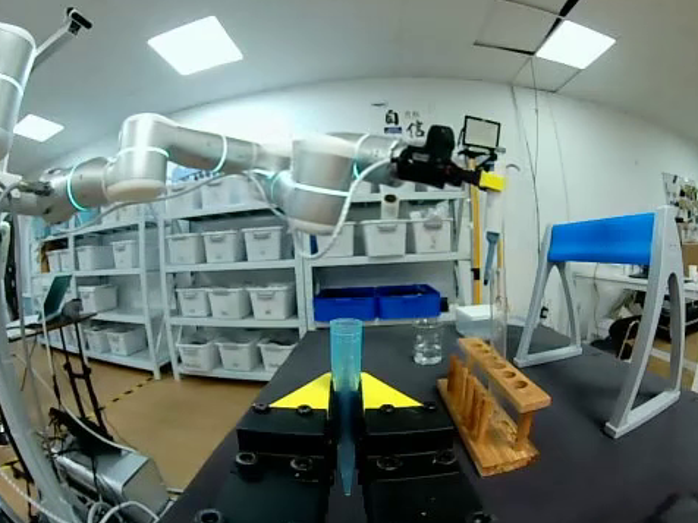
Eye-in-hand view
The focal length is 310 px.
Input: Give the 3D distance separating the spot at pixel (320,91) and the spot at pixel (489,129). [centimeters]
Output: 161 centimetres
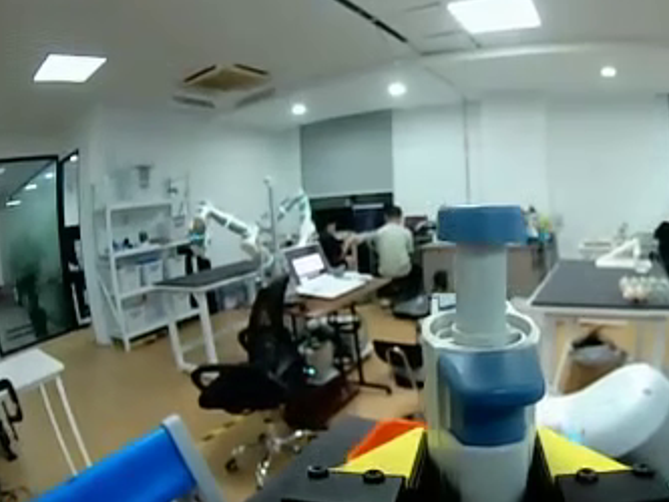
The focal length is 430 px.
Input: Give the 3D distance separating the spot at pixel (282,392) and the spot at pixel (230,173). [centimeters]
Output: 442 centimetres
